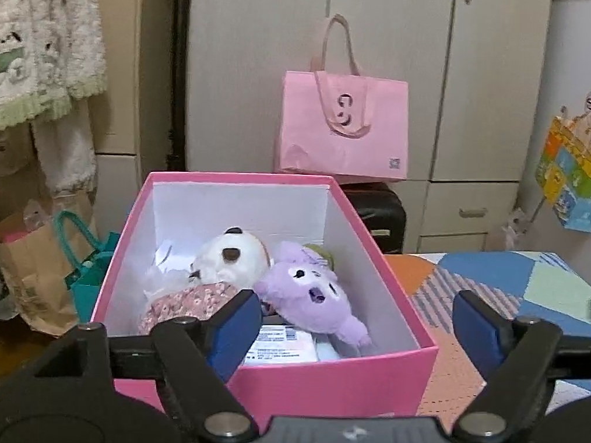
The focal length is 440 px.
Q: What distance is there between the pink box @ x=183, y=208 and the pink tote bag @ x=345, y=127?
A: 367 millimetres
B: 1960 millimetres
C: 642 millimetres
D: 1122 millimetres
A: C
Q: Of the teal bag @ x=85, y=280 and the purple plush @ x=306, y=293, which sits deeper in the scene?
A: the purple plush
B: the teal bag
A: B
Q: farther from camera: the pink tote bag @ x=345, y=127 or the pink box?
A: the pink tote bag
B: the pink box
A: A
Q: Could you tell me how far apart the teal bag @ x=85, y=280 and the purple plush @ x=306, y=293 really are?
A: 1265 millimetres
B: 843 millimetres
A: B
